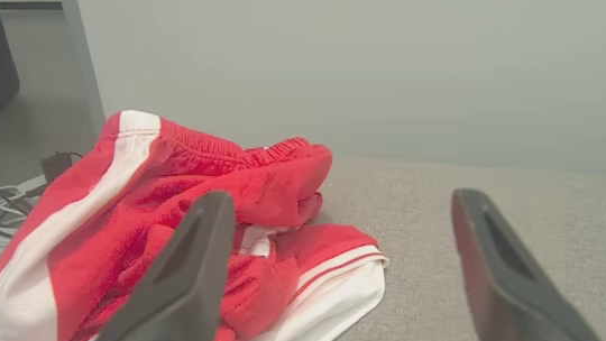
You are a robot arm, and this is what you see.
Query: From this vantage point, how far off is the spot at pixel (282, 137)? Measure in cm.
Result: 83.7 centimetres.
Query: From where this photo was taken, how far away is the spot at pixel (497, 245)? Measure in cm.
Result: 9.0 centimetres.
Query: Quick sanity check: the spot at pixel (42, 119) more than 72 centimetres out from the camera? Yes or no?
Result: Yes.
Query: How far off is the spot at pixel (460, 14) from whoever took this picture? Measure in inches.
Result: 27.2 inches.
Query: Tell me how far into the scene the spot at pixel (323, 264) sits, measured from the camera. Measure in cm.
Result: 34.6 centimetres.
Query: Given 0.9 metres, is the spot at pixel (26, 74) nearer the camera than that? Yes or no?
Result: No.
